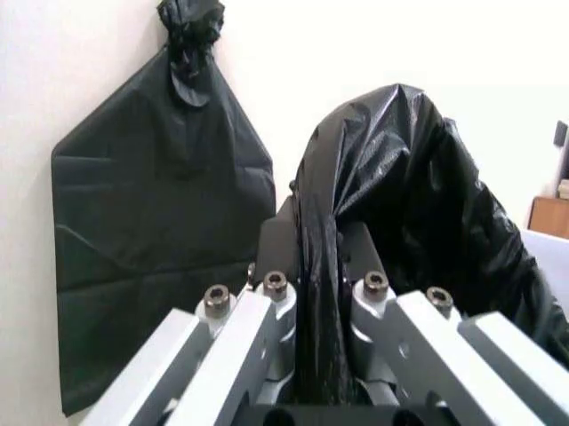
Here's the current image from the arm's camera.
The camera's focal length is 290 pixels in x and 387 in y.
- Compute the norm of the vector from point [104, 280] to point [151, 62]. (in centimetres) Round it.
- That's roughly 22 cm.
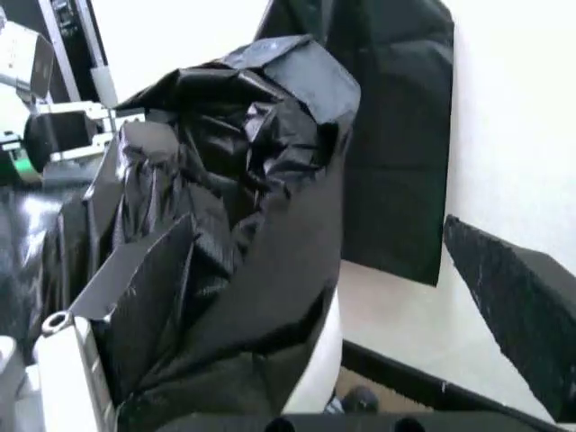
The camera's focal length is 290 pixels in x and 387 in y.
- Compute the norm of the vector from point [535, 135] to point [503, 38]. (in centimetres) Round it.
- That's roughly 9 cm.
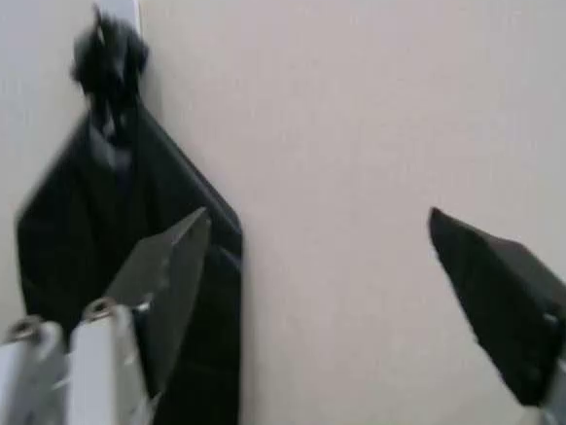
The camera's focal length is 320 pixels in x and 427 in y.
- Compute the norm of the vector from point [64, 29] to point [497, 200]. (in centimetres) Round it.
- That's roughly 50 cm.
